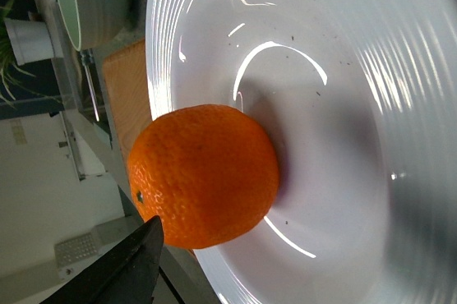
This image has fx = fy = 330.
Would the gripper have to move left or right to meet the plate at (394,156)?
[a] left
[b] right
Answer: b
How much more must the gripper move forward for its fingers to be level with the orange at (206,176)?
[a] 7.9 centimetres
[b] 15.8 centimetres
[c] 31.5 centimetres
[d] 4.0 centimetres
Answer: d
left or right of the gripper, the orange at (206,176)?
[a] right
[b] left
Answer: b
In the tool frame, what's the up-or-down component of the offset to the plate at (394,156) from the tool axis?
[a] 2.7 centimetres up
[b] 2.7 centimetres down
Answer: a
